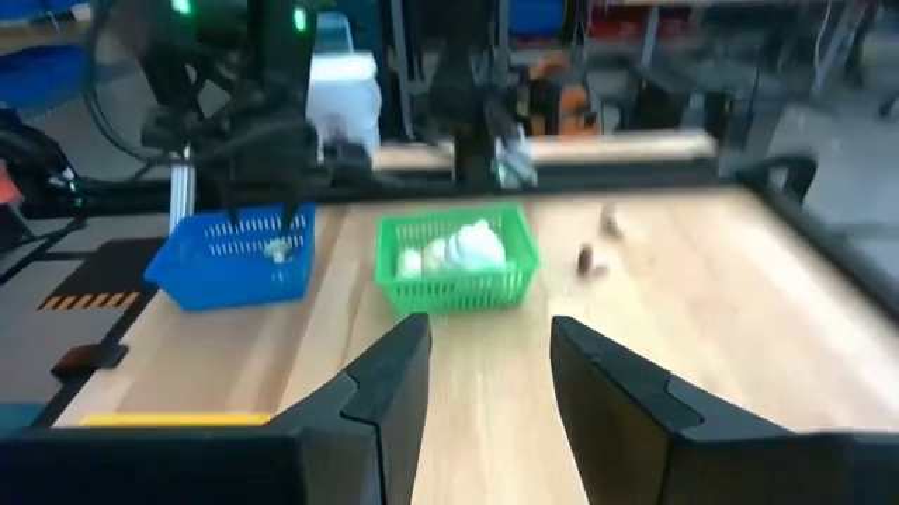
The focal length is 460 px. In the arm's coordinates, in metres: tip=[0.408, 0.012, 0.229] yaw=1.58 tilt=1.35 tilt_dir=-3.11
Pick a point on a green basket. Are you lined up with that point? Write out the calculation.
Green basket: pixel (447, 292)
Where the gripper would land if it went straight down: below the picture
Gap right in the picture ≈ -0.030 m
Gap up in the picture ≈ 0.254 m
Picture right, in the arm's axes = (cos(yaw), sin(yaw)) = (cos(1.58), sin(1.58)) = (-0.009, 1.000)
Picture up, in the arm's axes = (-sin(yaw), cos(yaw)) = (-1.000, -0.009)
Move = gap right · picture right + gap up · picture up = -0.030 · (-0.009, 1.000) + 0.254 · (-1.000, -0.009) = (-0.254, -0.032) m
Goal = tip + move = (0.408, 0.012) + (-0.254, -0.032) = (0.154, -0.020) m
Distance to move = √((-0.254)² + (-0.032)²) = 0.256 m
Lined up (within 0.02 m)? 0.256 ≥ 0.02, so no
